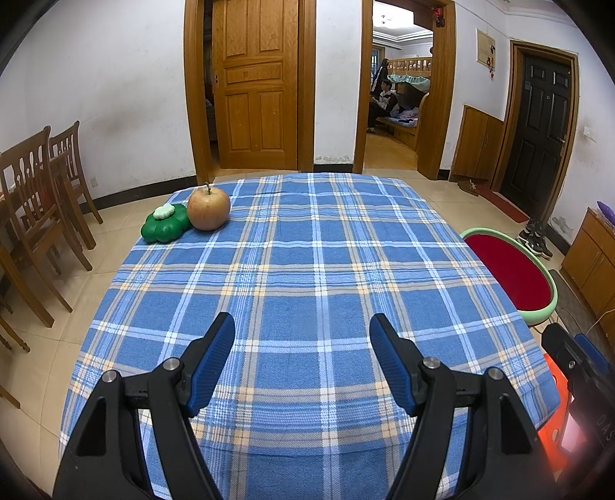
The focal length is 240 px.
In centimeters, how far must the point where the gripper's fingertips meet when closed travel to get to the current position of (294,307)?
10.8

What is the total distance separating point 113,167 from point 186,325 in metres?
2.181

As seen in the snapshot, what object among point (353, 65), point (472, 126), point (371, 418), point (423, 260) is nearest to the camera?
point (371, 418)

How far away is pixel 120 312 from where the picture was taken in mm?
212

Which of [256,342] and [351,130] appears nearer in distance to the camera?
[256,342]

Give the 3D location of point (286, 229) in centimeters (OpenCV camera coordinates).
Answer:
(-2.7, -3.7, 34.8)

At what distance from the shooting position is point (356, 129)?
172.2 cm

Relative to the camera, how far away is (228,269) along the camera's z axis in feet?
0.912

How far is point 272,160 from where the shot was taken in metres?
2.050

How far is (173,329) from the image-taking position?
0.676ft

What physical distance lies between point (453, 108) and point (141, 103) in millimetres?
2744

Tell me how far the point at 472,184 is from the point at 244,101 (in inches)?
93.03

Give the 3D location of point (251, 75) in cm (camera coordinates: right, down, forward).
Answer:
(-45.3, -152.9, 156.4)

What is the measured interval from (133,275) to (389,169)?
2470 mm

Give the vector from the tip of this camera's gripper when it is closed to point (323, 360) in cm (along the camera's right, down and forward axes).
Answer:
(1.6, 5.7, 6.0)

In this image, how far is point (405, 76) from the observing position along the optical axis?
10.229ft

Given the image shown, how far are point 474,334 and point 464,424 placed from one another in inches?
4.19

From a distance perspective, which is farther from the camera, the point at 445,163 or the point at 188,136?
the point at 445,163

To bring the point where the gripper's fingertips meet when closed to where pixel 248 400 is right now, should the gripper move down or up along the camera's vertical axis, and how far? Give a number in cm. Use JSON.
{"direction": "down", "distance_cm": 8.2}

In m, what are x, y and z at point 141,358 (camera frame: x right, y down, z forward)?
(-0.159, 0.101, 0.174)

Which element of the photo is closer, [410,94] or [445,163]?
[445,163]

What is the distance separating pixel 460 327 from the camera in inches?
8.25

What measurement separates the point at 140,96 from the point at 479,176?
3.467 metres

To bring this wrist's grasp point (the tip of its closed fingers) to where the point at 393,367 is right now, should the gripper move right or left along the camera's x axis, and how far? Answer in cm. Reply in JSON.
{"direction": "right", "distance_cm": 3.4}

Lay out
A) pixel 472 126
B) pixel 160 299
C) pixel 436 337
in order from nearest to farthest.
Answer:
1. pixel 436 337
2. pixel 160 299
3. pixel 472 126

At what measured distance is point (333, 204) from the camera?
41.0 centimetres

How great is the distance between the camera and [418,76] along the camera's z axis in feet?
9.163
